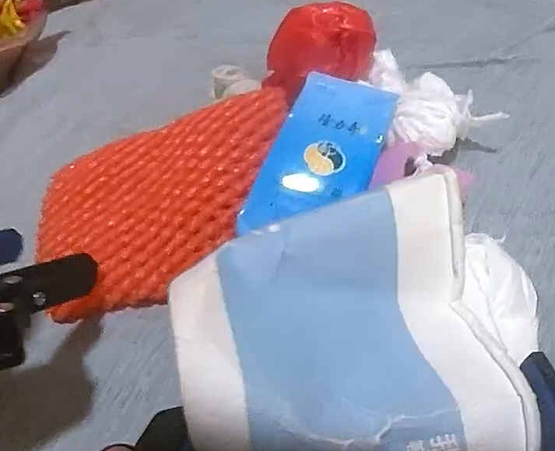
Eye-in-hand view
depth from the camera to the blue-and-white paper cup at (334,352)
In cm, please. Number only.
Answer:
9.4
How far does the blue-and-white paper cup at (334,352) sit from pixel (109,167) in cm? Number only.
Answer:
18.4
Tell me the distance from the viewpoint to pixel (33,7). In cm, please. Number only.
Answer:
60.6
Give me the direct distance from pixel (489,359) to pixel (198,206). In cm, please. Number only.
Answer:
14.8
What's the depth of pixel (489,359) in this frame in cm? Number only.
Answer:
9.1
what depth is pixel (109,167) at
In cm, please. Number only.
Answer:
23.8
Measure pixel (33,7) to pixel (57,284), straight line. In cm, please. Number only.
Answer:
62.5
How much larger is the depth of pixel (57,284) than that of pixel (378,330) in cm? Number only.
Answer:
8.0
